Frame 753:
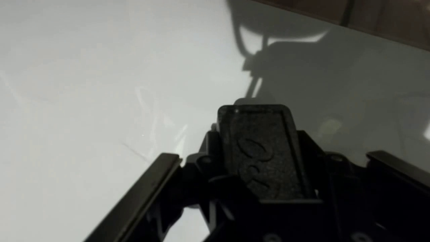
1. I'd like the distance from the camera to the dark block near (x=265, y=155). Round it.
The dark block near (x=265, y=155) appears at a camera distance of 14 centimetres.
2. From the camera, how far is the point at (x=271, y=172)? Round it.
The estimated depth of the point at (x=271, y=172) from the camera is 13 centimetres.
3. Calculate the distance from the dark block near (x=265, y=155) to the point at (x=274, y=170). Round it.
distance from the dark block near (x=265, y=155) to the point at (x=274, y=170) is roughly 1 centimetre
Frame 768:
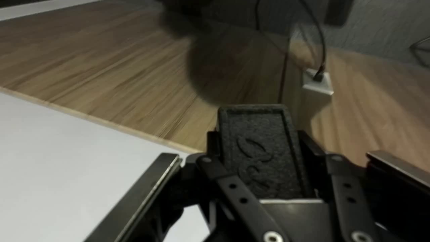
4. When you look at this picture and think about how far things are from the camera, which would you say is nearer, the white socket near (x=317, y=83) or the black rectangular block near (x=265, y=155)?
Looking at the white socket near (x=317, y=83) and the black rectangular block near (x=265, y=155), what sits nearer the lens is the black rectangular block.
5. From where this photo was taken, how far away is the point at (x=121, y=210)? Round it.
The camera sees the point at (x=121, y=210) at a depth of 9 centimetres.
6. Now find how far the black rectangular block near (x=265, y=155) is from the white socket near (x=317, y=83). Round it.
distance from the white socket near (x=317, y=83) to the black rectangular block near (x=265, y=155) is roughly 64 centimetres
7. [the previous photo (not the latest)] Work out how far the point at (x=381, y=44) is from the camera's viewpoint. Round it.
The camera is separated from the point at (x=381, y=44) by 30 centimetres.
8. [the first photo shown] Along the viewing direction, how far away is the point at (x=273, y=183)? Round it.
The scene depth at the point at (x=273, y=183) is 13 centimetres.
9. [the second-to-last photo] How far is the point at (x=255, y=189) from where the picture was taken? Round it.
The point at (x=255, y=189) lies at roughly 13 centimetres from the camera.
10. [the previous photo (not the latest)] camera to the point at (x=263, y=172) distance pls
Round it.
Measured from the camera, the point at (x=263, y=172) is 13 centimetres away.
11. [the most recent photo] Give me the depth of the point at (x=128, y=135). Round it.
By my estimate, the point at (x=128, y=135) is 41 centimetres from the camera.
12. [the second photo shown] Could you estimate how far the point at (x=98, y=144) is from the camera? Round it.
Along the camera's viewing axis, the point at (x=98, y=144) is 39 centimetres out.
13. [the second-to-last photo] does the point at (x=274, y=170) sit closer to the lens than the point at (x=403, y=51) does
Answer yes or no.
Yes
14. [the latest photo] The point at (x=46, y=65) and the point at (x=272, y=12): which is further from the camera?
Of the pair the point at (x=46, y=65) and the point at (x=272, y=12), the one farther out is the point at (x=272, y=12).
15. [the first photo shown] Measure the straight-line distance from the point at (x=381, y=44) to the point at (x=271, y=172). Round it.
The 3D distance between the point at (x=381, y=44) and the point at (x=271, y=172) comes to 27 centimetres.
